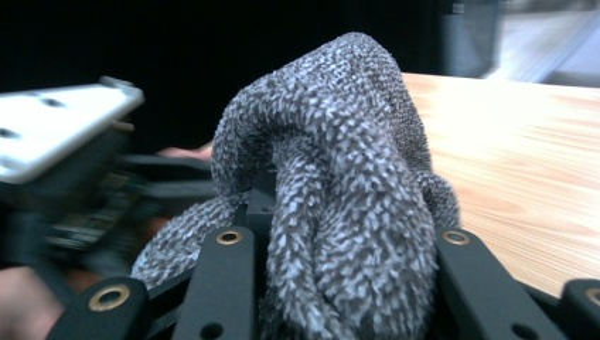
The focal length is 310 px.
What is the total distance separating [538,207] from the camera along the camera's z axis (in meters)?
0.256

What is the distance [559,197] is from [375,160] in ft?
0.910

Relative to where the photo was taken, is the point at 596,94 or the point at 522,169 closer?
the point at 522,169

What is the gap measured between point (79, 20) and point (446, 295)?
977mm

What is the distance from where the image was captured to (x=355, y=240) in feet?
0.215

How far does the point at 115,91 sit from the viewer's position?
0.138 meters

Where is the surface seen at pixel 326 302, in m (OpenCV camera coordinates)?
(0.005, 0.027, 0.062)

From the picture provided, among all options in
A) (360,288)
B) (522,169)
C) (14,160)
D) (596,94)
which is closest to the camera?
(360,288)

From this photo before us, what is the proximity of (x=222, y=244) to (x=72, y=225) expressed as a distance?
11.6 centimetres

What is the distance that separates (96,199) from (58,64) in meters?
0.788

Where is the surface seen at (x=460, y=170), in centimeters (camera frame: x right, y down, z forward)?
(16.6, 0.1, 31.6)

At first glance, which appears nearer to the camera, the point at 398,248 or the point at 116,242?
the point at 398,248

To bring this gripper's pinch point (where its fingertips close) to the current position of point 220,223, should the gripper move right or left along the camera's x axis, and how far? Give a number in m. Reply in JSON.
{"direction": "left", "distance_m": 0.033}

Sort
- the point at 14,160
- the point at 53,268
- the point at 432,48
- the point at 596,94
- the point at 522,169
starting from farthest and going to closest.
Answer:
the point at 432,48
the point at 596,94
the point at 522,169
the point at 53,268
the point at 14,160

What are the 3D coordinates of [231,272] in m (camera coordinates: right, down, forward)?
(-0.014, 0.021, 0.063)

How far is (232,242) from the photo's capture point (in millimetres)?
73

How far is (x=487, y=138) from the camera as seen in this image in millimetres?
347

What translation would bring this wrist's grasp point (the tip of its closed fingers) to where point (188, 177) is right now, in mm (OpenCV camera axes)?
(-74, -2, 69)

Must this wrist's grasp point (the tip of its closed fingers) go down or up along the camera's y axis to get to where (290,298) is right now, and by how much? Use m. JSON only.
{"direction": "down", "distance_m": 0.019}

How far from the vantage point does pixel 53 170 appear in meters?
0.124

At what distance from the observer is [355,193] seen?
0.227 feet

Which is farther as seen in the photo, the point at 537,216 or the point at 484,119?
the point at 484,119

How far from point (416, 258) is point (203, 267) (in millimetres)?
45

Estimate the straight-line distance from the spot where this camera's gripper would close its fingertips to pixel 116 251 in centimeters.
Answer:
11.1

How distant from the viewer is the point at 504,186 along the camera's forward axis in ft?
0.930

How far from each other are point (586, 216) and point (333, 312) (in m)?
0.282

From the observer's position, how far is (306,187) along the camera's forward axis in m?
0.074
